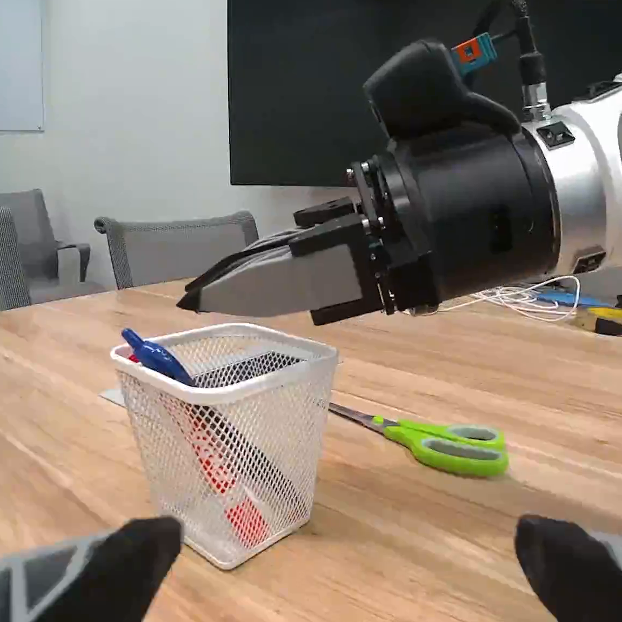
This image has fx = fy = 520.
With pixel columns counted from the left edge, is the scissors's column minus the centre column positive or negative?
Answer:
positive
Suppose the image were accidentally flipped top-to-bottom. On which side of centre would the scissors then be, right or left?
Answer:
right
